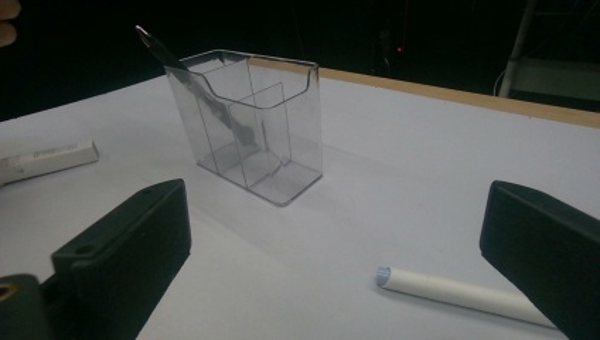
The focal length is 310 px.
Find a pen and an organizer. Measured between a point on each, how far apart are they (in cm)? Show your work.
Pen: at (242, 131), depth: about 22.9 cm
Organizer: at (232, 115), depth: about 22.6 cm
Gap across the image: about 1.3 cm
Depth gap = 22.9 - 22.6 = 0.3 cm
Distance = sqrt(gap across the image^2 + depth gap^2) = sqrt(1.3^2 + 0.3^2) = 1.3 cm
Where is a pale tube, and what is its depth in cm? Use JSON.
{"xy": [498, 302], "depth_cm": 15.8}
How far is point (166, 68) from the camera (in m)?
0.257
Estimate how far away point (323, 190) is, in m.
0.266
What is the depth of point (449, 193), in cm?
24.9
